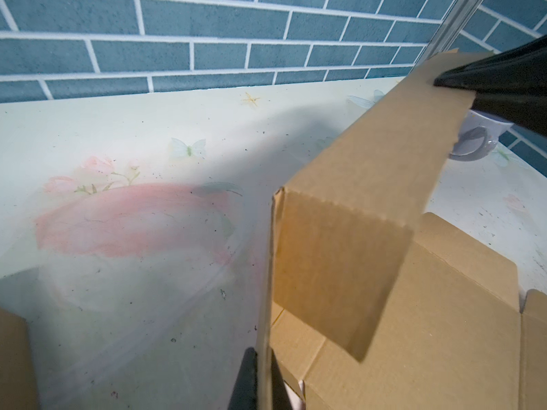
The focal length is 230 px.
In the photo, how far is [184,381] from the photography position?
0.145 m

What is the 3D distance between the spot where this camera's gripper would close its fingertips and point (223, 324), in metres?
0.094

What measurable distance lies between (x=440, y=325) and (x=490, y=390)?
0.170ft

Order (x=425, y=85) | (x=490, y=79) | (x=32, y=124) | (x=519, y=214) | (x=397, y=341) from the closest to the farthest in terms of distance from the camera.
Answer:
(x=490, y=79) → (x=425, y=85) → (x=397, y=341) → (x=32, y=124) → (x=519, y=214)

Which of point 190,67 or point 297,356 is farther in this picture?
point 190,67

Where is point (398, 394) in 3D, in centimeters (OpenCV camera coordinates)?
(9.6, 13.6, 17.3)

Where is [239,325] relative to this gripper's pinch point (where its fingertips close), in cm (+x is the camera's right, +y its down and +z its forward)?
(-2.0, 3.2, 8.6)

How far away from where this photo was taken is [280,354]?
17.0cm

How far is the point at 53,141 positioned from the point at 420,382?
406mm

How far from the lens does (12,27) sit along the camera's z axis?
239 millimetres

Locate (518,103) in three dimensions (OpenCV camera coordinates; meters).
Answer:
(0.114, -0.044, 0.122)

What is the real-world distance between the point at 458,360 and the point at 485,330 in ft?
0.166

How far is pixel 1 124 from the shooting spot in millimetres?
229

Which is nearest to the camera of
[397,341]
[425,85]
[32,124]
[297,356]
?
[425,85]

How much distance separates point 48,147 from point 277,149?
25.5 cm

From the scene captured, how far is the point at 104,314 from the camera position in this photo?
15.5 cm

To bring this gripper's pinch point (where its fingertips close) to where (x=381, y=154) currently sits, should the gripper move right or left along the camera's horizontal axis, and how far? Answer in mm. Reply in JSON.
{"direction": "right", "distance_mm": 50}

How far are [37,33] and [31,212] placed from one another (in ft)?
0.658

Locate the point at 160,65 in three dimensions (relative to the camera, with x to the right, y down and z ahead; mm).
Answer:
(-165, -187, 336)

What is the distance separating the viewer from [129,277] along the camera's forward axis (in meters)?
0.175

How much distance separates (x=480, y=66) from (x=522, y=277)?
0.931 feet

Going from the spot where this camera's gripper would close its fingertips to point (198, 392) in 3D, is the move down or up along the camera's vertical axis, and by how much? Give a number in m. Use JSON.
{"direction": "down", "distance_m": 0.060}

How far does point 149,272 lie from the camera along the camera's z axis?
0.594 ft

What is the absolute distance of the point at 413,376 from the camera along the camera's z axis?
0.607ft

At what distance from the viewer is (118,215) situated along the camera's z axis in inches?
8.03

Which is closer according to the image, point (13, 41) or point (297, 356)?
point (297, 356)

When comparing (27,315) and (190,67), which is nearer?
(27,315)
